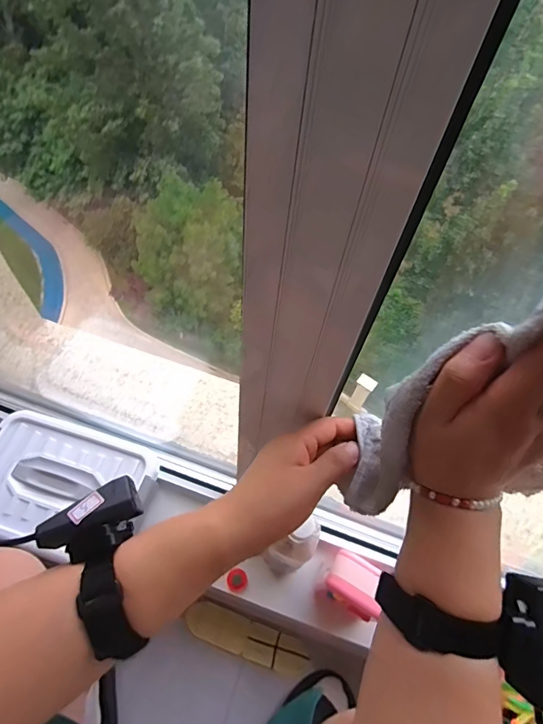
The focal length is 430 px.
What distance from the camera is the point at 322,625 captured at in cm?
64.9

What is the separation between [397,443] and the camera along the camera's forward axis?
0.933 feet

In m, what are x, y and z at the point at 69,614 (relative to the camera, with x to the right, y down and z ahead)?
(-0.128, 0.160, 0.271)

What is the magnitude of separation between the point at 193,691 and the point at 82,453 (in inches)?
18.14

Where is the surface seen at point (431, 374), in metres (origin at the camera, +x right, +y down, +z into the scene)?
(0.097, 0.007, 0.259)

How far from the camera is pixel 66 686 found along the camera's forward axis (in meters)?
0.269

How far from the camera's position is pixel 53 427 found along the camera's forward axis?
2.104 ft

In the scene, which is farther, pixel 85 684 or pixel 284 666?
pixel 284 666

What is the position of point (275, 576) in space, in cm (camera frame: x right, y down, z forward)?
(0.7, 33.9, 67.8)

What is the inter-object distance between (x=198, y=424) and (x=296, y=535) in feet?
1.183

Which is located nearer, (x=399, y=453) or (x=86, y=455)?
(x=399, y=453)

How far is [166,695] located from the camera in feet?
2.353

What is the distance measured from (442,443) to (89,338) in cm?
85.4

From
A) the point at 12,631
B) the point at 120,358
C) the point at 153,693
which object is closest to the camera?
the point at 12,631

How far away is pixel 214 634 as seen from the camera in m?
0.769

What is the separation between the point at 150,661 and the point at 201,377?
1.681 ft

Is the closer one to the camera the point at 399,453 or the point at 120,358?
the point at 399,453

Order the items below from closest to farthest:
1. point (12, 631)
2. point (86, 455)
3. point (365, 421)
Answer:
point (12, 631), point (365, 421), point (86, 455)

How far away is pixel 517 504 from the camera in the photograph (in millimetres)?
801

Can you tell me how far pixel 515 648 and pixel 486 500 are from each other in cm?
9.0

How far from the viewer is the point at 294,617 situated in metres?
0.659

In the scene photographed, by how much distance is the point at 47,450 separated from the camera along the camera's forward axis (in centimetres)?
62.2
